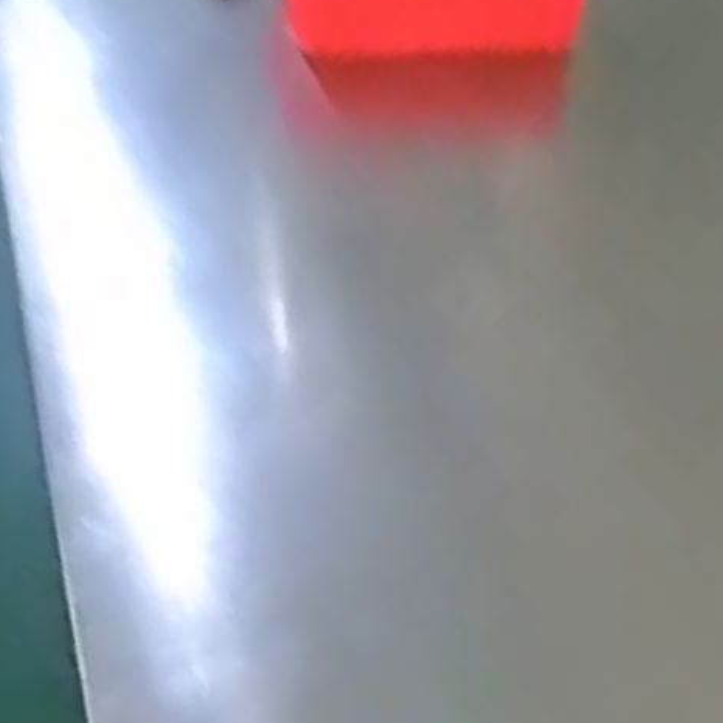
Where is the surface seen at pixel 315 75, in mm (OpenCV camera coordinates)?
(-32, -197, 824)

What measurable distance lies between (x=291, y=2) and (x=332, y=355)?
34.0cm

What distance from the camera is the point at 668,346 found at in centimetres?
79.8

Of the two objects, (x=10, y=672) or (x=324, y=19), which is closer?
(x=10, y=672)

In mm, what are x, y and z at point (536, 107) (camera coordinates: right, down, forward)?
(126, -182, 856)

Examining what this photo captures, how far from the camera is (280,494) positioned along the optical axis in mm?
1111

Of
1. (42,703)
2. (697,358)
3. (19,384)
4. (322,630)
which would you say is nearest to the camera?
(42,703)

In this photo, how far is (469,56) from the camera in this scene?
2.728ft

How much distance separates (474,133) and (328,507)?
38.6 centimetres

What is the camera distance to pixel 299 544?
3.651 ft

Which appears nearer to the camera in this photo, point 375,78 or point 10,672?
point 10,672

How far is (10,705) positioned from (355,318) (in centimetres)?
63.0

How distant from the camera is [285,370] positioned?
41.82 inches

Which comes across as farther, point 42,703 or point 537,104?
point 537,104

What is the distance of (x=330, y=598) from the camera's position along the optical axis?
1124mm

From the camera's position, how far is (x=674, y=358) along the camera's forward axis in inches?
31.22

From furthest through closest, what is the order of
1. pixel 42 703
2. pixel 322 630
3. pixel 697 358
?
pixel 322 630
pixel 697 358
pixel 42 703

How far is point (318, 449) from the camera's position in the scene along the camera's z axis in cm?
108.2

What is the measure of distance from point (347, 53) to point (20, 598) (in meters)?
0.487

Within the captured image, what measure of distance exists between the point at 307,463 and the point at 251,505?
0.253 ft

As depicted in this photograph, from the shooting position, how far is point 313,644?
3.590 ft

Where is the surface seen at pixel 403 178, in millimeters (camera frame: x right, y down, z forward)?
(31, -136, 890)

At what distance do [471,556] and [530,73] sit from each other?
367 millimetres
